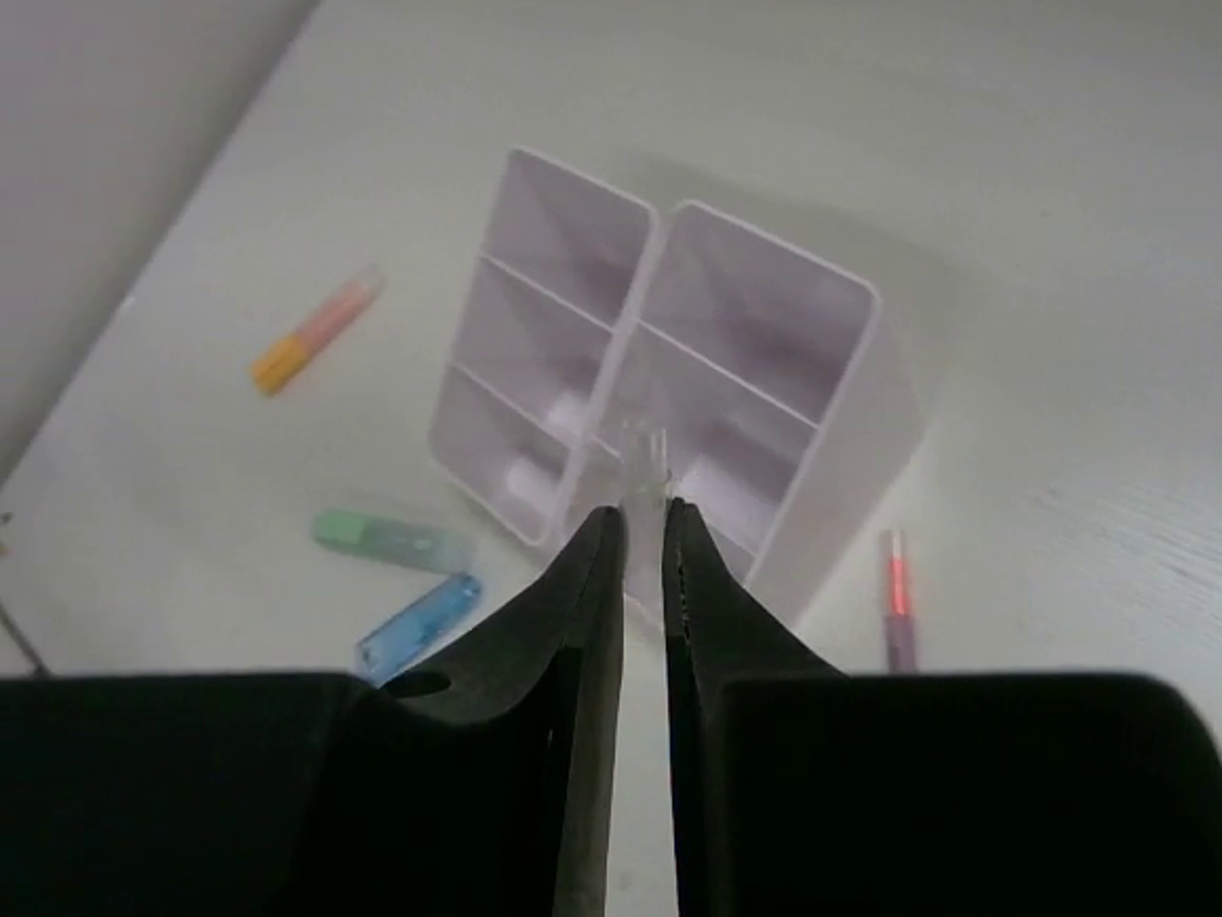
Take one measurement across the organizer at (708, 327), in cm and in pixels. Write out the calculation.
True size ≈ 21.5 cm
Opposite edges: (459, 326), (900, 462)
Size in pixels = √((900 - 459)² + (462 - 326)²) = 461 px
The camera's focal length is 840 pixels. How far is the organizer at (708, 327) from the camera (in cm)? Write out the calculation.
Depth = focal length · true size / size in pixels = 840 · 21.5 / 461 = 39.2 cm
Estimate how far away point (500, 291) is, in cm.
40.4
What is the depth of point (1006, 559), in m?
0.357
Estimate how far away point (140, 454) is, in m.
0.620
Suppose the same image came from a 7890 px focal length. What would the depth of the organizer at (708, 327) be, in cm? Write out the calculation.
Depth = focal length · true size / size in pixels = 7890 · 21.5 / 461 = 368.0 cm
